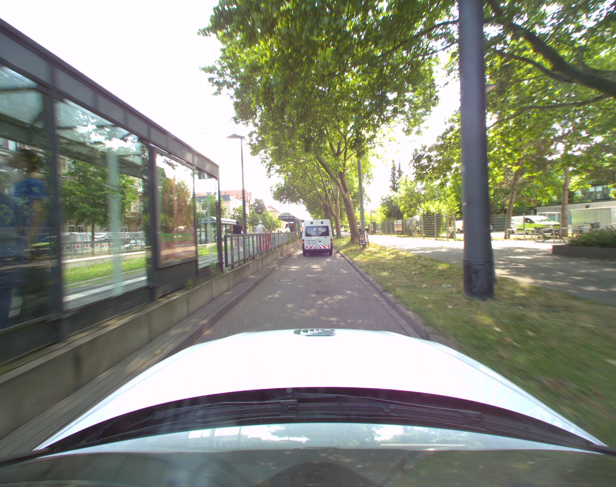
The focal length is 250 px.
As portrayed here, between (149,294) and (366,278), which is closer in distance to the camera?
(149,294)

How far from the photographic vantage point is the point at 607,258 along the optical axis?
7332 mm

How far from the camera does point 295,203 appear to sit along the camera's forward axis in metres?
52.1

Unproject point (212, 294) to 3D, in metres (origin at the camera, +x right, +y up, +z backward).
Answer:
(-2.02, -1.04, -5.45)

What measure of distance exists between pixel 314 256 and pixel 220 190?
383 inches

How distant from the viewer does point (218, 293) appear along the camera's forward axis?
5.76 metres

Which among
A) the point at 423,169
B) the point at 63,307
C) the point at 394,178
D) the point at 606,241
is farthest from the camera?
the point at 394,178

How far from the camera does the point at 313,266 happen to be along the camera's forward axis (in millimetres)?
11221

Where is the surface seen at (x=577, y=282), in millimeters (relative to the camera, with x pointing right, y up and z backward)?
(5549, -795, -5218)

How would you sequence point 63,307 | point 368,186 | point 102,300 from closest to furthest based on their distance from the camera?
point 63,307, point 102,300, point 368,186

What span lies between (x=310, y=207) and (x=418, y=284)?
2064 inches

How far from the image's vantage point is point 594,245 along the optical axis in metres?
7.75

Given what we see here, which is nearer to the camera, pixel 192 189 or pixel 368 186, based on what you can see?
pixel 192 189

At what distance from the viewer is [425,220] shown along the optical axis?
25.2 metres

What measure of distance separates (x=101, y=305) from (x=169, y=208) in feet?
6.25

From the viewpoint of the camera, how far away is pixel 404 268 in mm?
8863

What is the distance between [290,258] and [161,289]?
10.8m

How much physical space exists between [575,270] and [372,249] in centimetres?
1040

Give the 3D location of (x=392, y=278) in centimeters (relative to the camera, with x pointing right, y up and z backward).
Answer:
(245, -99, -739)

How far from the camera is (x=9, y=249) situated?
226 cm

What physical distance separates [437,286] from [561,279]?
252 cm

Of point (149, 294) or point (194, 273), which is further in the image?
point (194, 273)

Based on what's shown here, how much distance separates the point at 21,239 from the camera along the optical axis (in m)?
2.35
